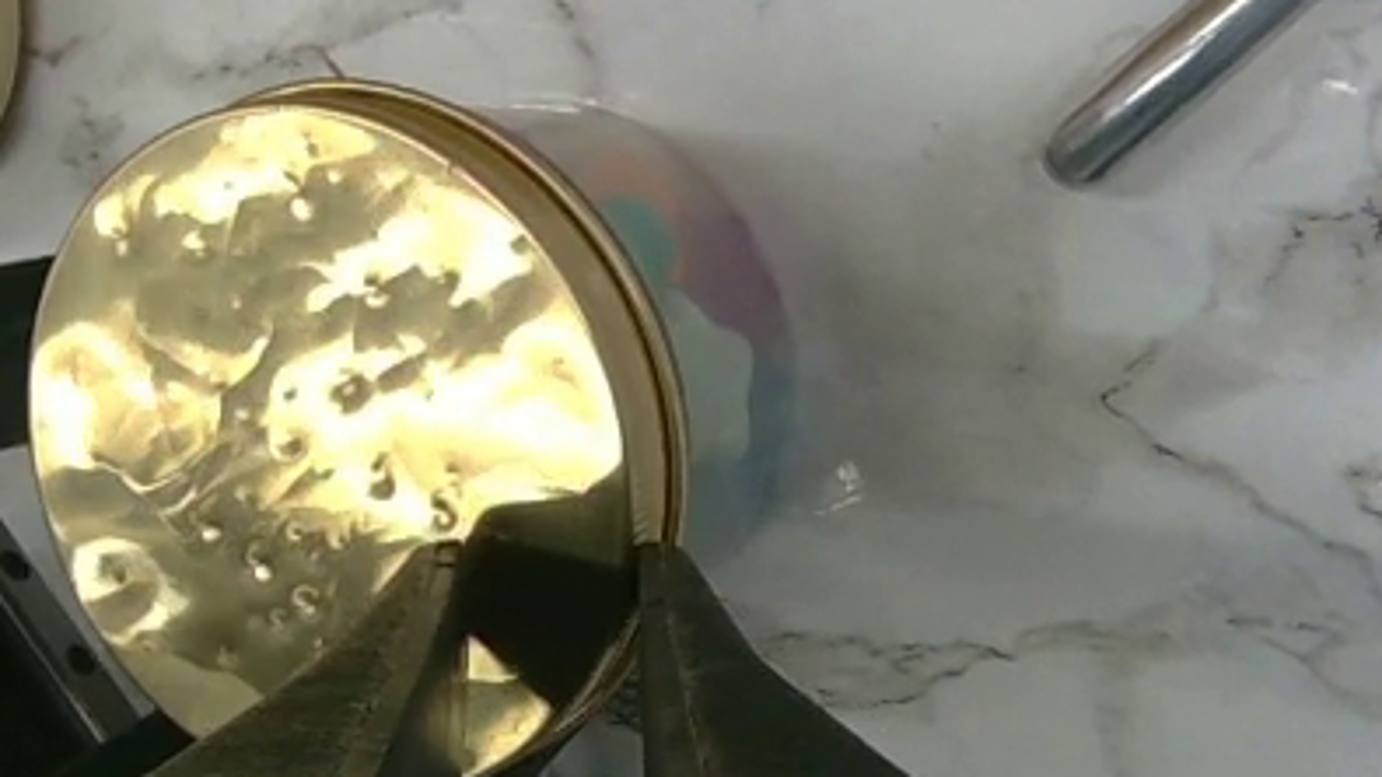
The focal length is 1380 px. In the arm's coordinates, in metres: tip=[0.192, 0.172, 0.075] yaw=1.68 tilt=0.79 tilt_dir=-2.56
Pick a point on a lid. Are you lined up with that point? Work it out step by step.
Lid: pixel (341, 414)
Where the gripper would land if lowered straight down: (555, 584)
Offset right in the picture ≈ -0.023 m
Offset up in the picture ≈ 0.018 m
Picture right, in the arm's axes = (cos(yaw), sin(yaw)) = (cos(1.68), sin(1.68)) = (-0.109, 0.994)
Picture up, in the arm's axes = (-sin(yaw), cos(yaw)) = (-0.994, -0.109)
Move = offset right · picture right + offset up · picture up = -0.023 · (-0.109, 0.994) + 0.018 · (-0.994, -0.109) = (-0.015, -0.025) m
Goal = tip + move = (0.192, 0.172) + (-0.015, -0.025) = (0.177, 0.147) m
Length of the move = √((-0.015)² + (-0.025)²) = 0.029 m
Lined up (within 0.02 m)? 0.029 ≥ 0.02, so no
